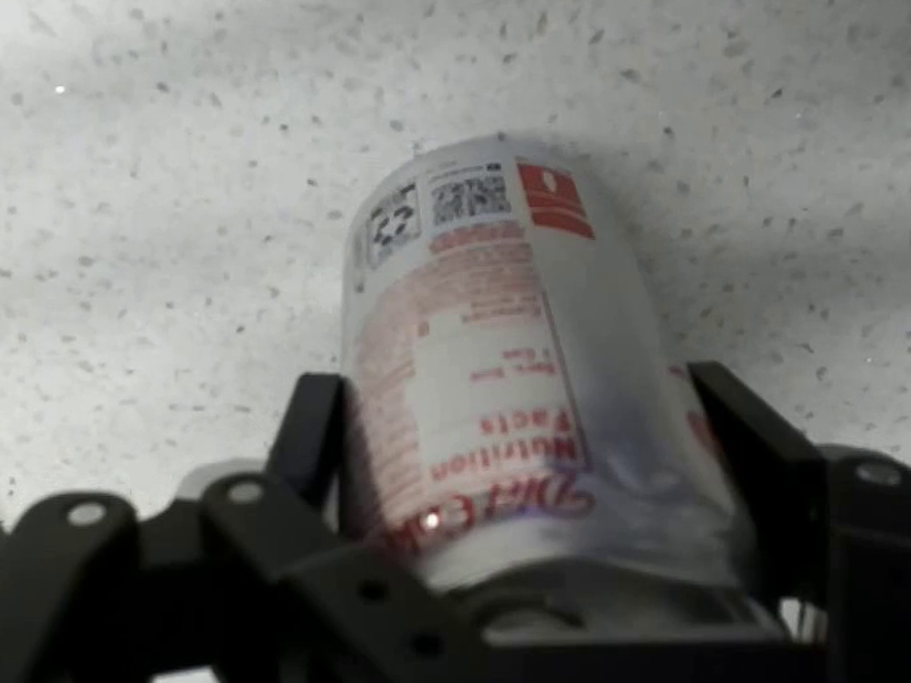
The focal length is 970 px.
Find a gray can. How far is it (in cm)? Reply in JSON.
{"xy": [480, 338], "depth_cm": 14.4}
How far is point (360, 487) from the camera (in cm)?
14.2
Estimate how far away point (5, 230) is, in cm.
20.5
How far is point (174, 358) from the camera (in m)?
0.224
